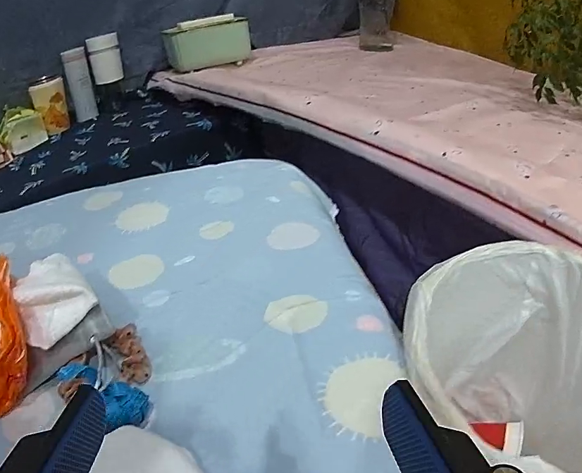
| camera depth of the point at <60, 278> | 29.6 cm |
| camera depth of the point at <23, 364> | 25.0 cm |
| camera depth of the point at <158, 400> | 26.5 cm |
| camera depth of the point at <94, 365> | 25.7 cm |
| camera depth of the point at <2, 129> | 88.4 cm |
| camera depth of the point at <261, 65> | 97.8 cm |
